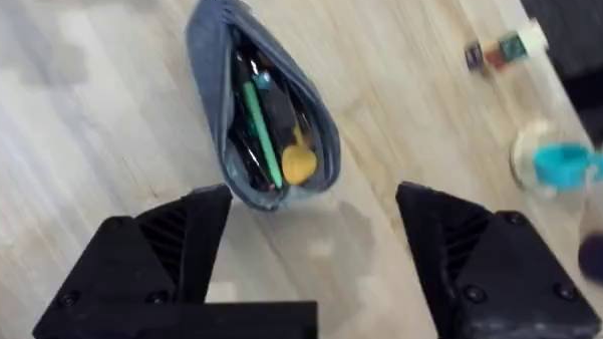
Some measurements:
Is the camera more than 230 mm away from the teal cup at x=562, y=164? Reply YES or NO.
YES

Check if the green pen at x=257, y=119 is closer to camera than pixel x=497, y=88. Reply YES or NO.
YES

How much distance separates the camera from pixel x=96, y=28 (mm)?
385

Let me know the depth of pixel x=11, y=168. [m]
0.366

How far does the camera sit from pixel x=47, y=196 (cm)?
37.1

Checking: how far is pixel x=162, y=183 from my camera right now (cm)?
39.1

